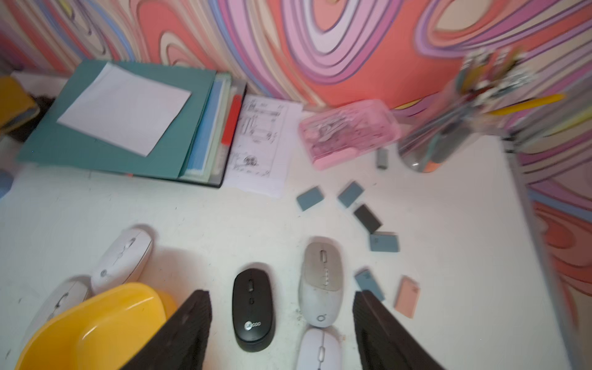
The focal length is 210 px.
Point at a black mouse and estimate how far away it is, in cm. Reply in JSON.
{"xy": [253, 320], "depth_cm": 29.0}
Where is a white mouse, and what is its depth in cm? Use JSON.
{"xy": [321, 280], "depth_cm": 30.7}
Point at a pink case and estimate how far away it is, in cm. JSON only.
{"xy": [348, 131], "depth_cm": 42.8}
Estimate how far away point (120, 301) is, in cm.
29.3
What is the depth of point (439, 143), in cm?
34.9
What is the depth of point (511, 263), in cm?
35.7
